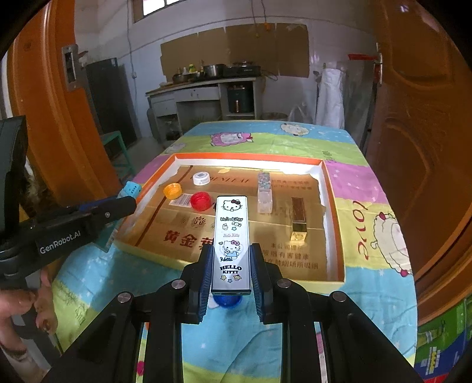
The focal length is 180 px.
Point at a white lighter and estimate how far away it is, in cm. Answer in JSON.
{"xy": [232, 275], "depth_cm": 10.7}
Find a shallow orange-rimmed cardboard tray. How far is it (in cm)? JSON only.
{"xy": [162, 233], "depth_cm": 24.5}
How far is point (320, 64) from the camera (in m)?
1.367
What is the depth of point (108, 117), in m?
1.970
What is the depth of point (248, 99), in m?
1.524
